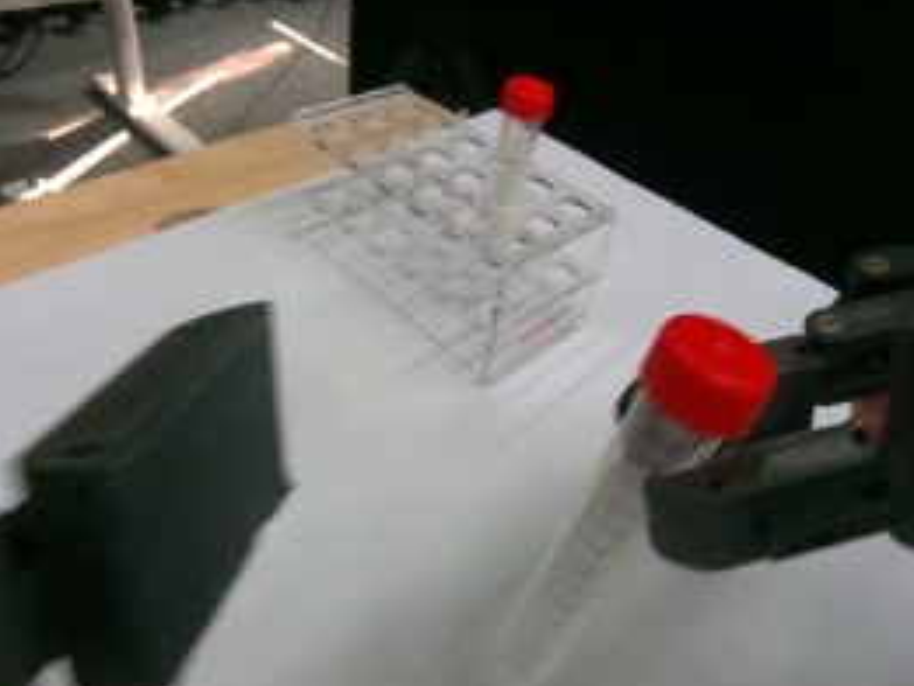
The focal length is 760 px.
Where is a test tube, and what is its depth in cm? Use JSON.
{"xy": [530, 96], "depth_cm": 32.2}
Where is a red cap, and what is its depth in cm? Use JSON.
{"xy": [709, 372], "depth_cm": 12.1}
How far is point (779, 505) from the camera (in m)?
0.130
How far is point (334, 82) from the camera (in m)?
1.974
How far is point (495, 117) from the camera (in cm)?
58.1
